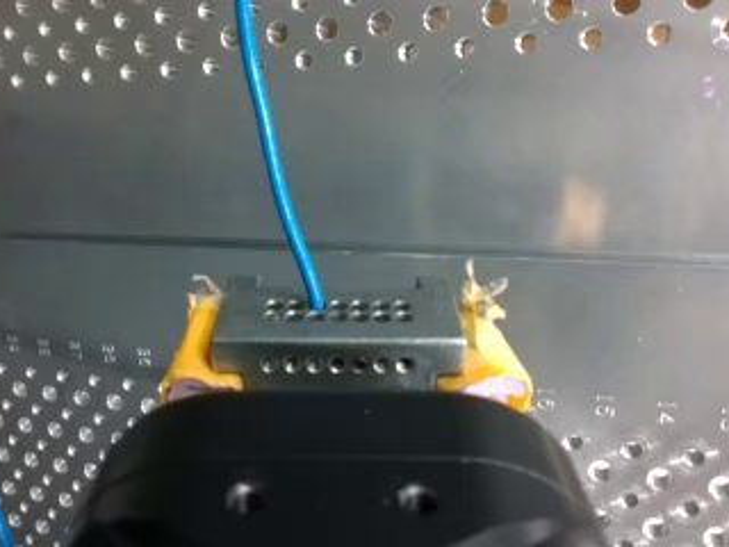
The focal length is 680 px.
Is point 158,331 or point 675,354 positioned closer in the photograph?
point 675,354

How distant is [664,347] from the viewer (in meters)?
0.237

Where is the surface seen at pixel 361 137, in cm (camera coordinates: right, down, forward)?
(-0.1, -5.0, 25.5)

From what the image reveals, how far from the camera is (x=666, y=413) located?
0.242m

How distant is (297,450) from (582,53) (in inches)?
7.43

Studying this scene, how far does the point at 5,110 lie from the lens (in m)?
0.307

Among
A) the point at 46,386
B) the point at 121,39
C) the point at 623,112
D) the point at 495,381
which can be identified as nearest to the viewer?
the point at 495,381

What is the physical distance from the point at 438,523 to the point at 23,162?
302 mm

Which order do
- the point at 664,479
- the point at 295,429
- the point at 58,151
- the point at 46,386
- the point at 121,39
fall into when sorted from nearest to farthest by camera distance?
the point at 295,429 → the point at 664,479 → the point at 121,39 → the point at 58,151 → the point at 46,386

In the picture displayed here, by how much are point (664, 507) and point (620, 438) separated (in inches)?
1.15

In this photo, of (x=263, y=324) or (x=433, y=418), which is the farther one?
(x=263, y=324)

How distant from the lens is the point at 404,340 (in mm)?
113

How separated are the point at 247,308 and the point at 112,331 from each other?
219 millimetres

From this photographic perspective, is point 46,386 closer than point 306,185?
No

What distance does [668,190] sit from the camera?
0.225 meters

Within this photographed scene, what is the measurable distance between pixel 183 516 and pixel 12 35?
0.295 m

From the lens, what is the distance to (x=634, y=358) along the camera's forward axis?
0.241m

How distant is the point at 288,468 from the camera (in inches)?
2.97

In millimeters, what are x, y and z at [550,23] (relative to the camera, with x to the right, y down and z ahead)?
(60, -81, 225)

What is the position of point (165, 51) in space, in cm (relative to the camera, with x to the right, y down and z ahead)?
(-8.0, -8.9, 27.3)

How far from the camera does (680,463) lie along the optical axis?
245 mm

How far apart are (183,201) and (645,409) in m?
0.197

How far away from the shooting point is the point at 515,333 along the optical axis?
253mm
